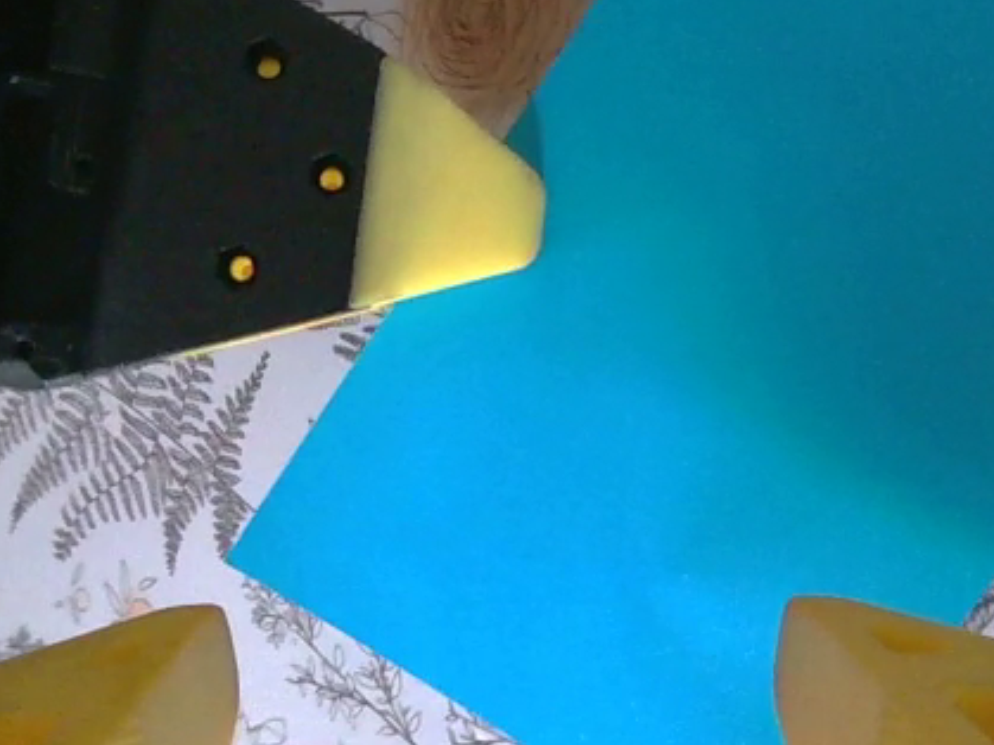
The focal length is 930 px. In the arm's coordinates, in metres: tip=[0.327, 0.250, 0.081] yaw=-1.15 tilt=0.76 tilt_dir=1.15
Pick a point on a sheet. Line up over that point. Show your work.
Sheet: pixel (819, 245)
Where the gripper would land: (707, 553)
Offset right in the image ≈ 0.019 m
Offset up in the image ≈ 0.047 m
Image right, in the arm's axes = (cos(yaw), sin(yaw)) = (cos(-1.15), sin(-1.15)) = (0.408, -0.913)
Image up, in the arm's axes = (-sin(yaw), cos(yaw)) = (0.913, 0.408)
Move = offset right * image right + offset up * image up = 0.019 * (0.408, -0.913) + 0.047 * (0.913, 0.408) = (0.051, 0.002) m
Goal = tip + move = (0.327, 0.250) + (0.051, 0.002) = (0.378, 0.252) m
Distance to move = sqrt(0.051^2 + 0.002^2) = 0.051 m
Already lined up (within 0.02 m)? 0.051 >= 0.02, so no
